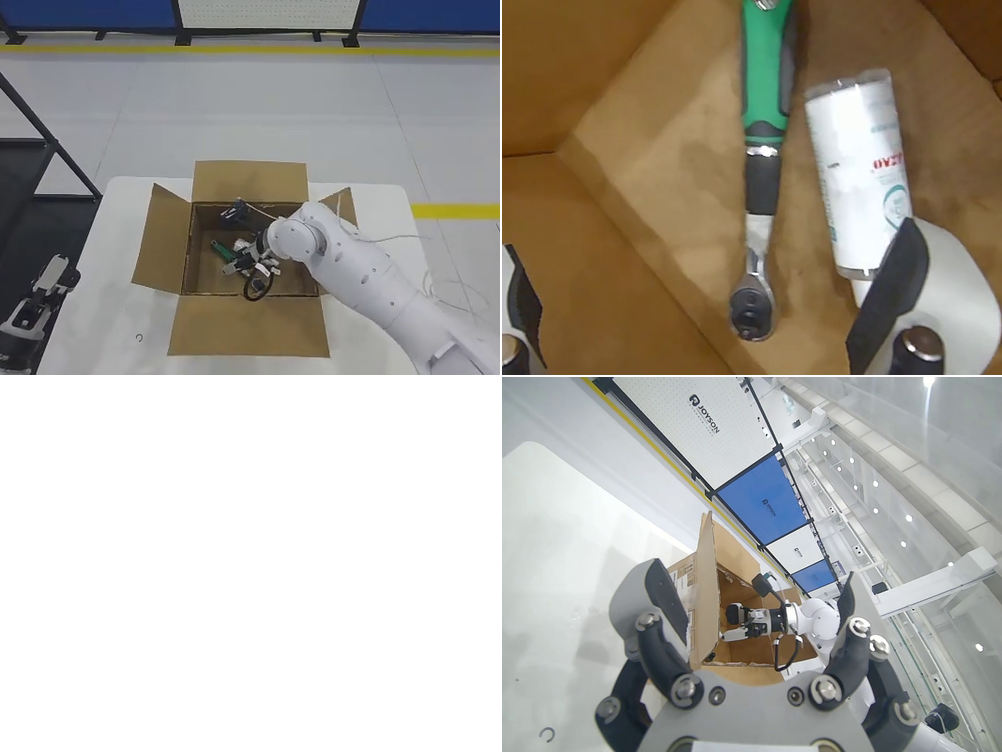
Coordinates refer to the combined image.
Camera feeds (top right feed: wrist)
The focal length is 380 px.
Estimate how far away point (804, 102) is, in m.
0.203
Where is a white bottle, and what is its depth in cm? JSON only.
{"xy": [860, 171], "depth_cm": 17.4}
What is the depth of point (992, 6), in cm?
12.7
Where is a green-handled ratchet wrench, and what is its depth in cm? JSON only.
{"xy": [765, 123], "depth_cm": 19.3}
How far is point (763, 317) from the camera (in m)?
0.217
